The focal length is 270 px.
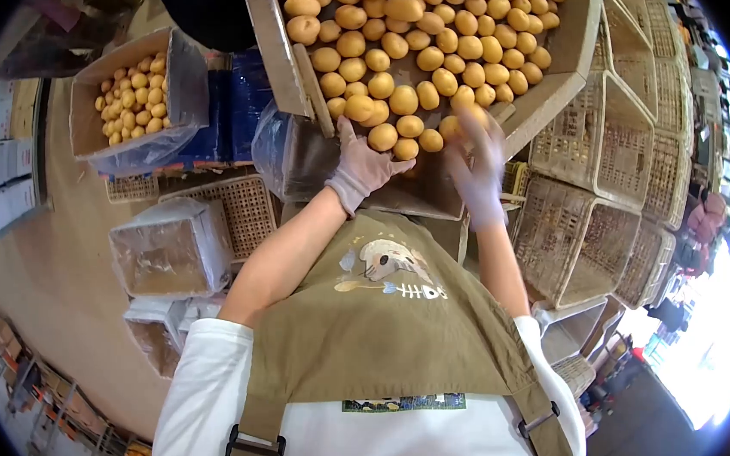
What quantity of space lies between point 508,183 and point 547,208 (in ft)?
0.615

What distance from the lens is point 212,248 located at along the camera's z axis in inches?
30.46

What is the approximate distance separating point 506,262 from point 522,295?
62 mm

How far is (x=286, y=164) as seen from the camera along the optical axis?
1.590ft

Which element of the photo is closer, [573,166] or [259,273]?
[259,273]

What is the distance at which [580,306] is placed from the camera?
2.234ft

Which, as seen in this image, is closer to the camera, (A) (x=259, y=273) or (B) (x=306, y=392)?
(B) (x=306, y=392)

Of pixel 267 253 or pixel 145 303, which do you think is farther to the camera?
pixel 145 303

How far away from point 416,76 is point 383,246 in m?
0.332

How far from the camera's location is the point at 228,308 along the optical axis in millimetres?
268

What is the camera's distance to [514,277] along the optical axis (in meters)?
0.343

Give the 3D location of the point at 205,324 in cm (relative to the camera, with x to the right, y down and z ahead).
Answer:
(-16.0, 9.7, 22.0)

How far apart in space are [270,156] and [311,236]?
0.866 feet

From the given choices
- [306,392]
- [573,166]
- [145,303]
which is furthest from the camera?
[145,303]

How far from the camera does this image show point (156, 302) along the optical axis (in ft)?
2.613

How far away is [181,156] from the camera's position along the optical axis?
699 millimetres

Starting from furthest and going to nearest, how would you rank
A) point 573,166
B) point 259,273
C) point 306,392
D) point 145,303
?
point 145,303, point 573,166, point 259,273, point 306,392

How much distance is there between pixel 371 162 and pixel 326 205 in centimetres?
10.6

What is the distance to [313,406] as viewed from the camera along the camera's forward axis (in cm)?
15.6

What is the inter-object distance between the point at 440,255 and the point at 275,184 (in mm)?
372

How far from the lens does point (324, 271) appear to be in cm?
35.1

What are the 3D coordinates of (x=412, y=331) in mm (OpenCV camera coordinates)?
(36, 76, 185)

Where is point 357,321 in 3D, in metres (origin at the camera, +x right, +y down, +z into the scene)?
(-0.006, 0.071, 0.193)
